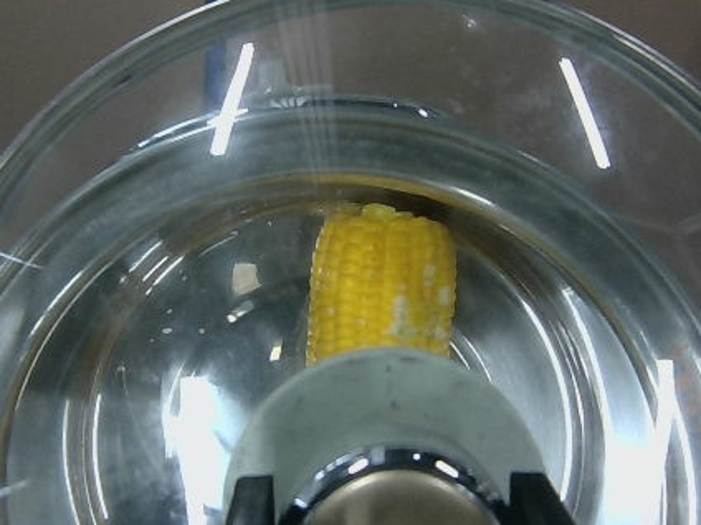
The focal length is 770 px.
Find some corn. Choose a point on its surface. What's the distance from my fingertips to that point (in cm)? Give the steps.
Where the fingertips would meet: pixel (390, 516), depth ≈ 16.0 cm
Corn: pixel (384, 263), depth ≈ 25.5 cm
Forward = object depth − fingertip depth = 25.5 − 16.0 = 9.5 cm
Right of the fingertips ≈ 0.5 cm
Down from the fingertips ≈ -5.0 cm
Total distance = √(forward² + right² + down²) = √(9.5² + 0.5² + (-5.0)²) = 10.7 cm
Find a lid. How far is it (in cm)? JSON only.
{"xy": [111, 322], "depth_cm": 24.2}
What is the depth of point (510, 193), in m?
0.229
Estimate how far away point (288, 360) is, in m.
0.295
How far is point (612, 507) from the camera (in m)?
0.259
